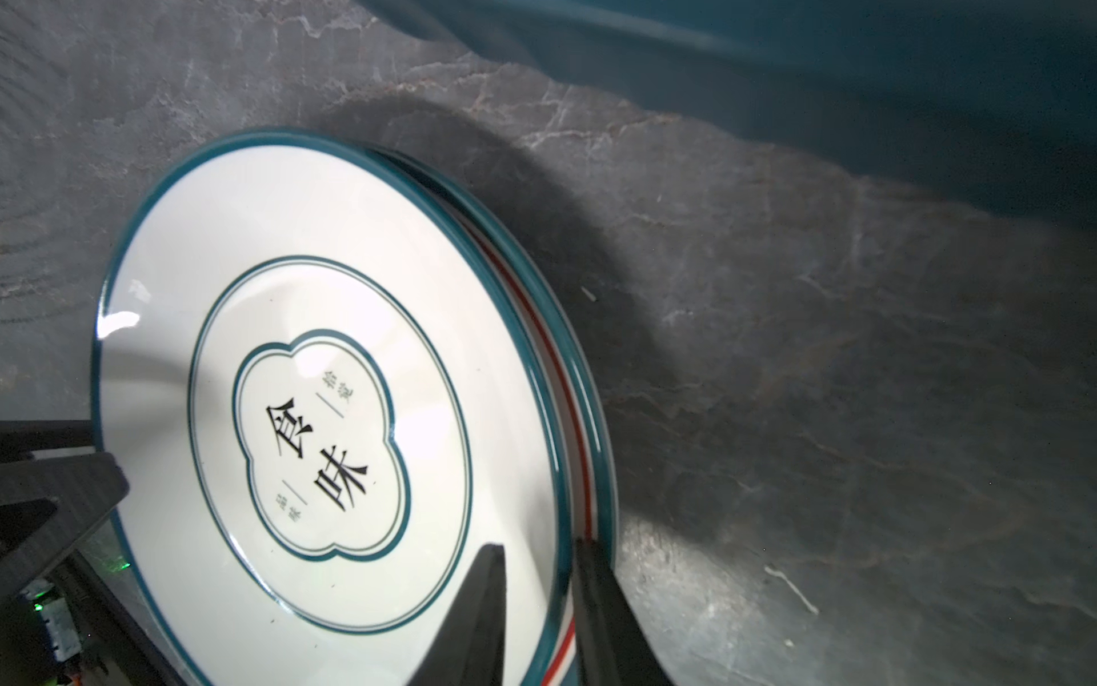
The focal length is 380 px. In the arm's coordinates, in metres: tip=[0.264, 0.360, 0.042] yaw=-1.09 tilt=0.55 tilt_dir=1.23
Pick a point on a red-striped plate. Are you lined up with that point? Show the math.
Red-striped plate: pixel (585, 474)
Going straight down, the gripper lands at: (539, 545)
Error right in the image ≈ 0.013 m
Error up in the image ≈ 0.020 m
Image right, in the arm's axes = (cos(yaw), sin(yaw)) = (cos(-1.09), sin(-1.09)) = (0.462, -0.887)
Image up, in the arm's axes = (-sin(yaw), cos(yaw)) = (0.887, 0.462)
Move = error right × image right + error up × image up = 0.013 × (0.462, -0.887) + 0.020 × (0.887, 0.462) = (0.024, -0.002) m
Goal = tip + move = (0.264, 0.360) + (0.024, -0.002) = (0.288, 0.358) m
Length of the move = √(0.024² + (-0.002)²) = 0.024 m
Lined up (within 0.02 m)? 0.024 ≥ 0.02, so no
